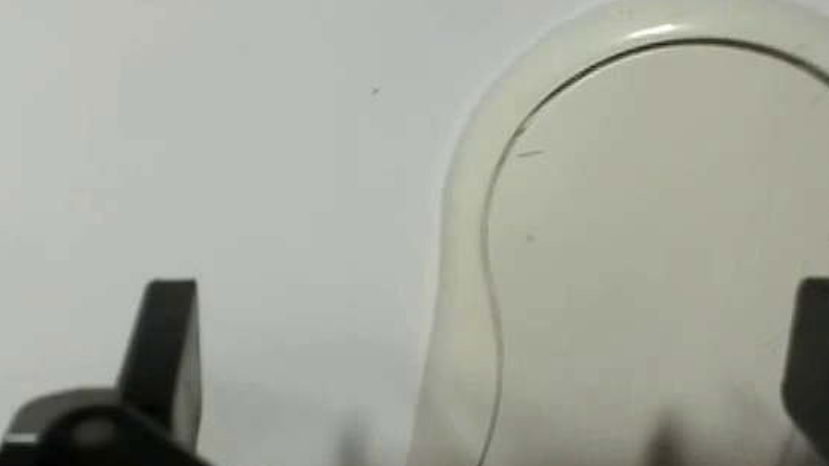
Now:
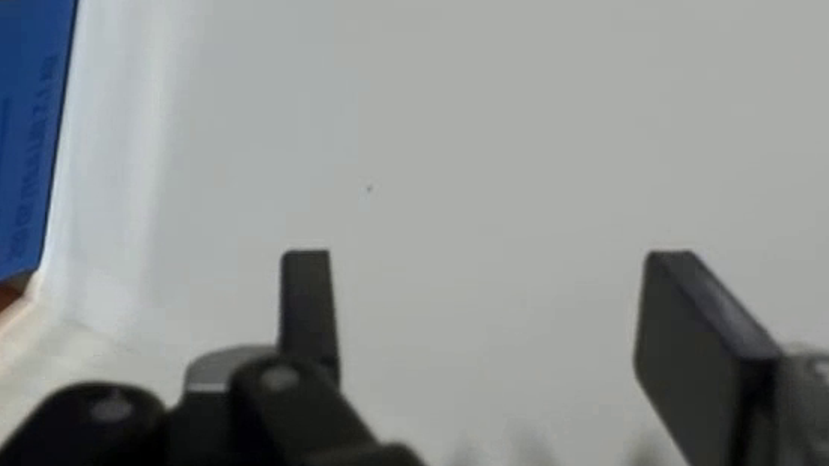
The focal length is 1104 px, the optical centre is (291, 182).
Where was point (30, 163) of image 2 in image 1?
out of view
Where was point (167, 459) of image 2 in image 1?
on the gripper
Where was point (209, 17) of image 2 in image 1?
out of view
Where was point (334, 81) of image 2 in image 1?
out of view
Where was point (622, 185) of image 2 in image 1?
out of view
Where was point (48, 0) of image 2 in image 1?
out of view
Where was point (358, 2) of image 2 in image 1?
out of view
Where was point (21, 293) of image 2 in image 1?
out of view
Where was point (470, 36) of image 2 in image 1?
out of view
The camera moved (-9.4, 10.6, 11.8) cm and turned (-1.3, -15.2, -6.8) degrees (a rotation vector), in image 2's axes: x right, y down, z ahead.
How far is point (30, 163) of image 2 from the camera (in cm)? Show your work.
In image 1: out of view, so can't triangulate
Depth by eye ≈ 41.5 cm
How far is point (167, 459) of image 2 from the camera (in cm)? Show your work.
In image 1: it moves with the camera, so can't triangulate
Depth by eye ≈ 11.7 cm
